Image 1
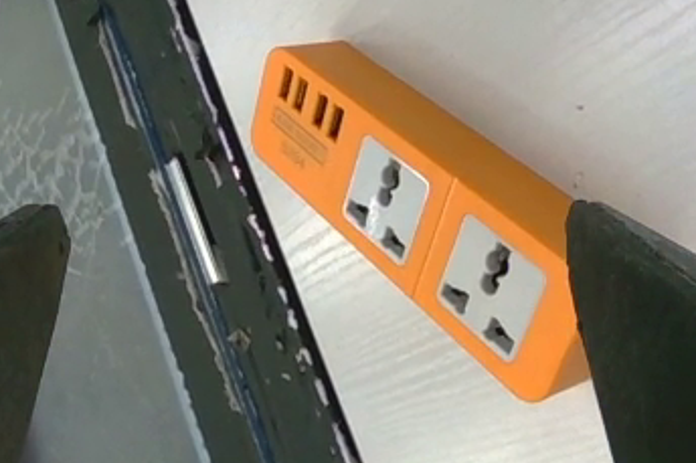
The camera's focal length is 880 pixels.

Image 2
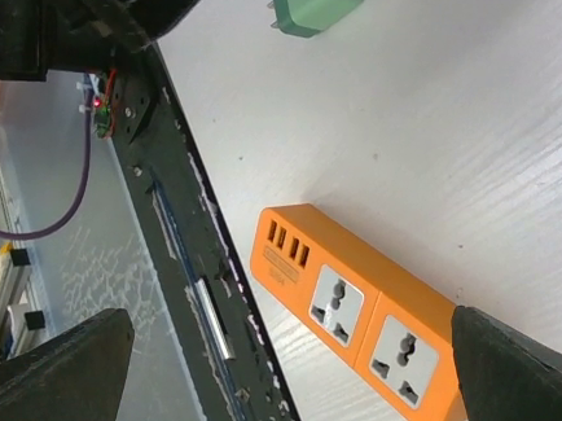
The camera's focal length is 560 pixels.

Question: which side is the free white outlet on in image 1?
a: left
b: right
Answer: b

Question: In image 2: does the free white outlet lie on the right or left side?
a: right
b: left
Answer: a

